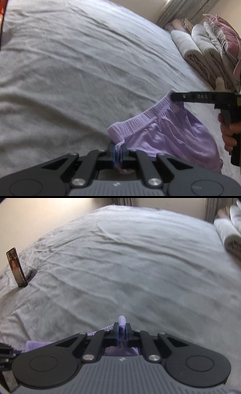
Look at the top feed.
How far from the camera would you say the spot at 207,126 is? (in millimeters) ~359 millimeters
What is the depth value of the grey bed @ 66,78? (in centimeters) ~19.8 centimeters
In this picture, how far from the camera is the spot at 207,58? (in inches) ~28.1 inches
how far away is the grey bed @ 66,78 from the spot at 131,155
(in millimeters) ~161 millimeters
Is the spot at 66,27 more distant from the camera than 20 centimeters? yep
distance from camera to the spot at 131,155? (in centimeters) ~9.6 centimeters
